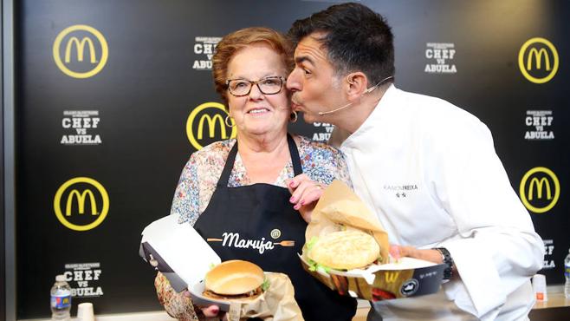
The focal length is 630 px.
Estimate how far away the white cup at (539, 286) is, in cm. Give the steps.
Endpoints: (538, 273), (541, 301)
Actual span ~ 14.6 cm
Apparent span = sqrt((541 - 538)**2 + (301 - 273)**2) = 28 px
Distance from the camera = focal length * actual span / apparent span = 630 * 14.6 / 28 = 328.5 cm
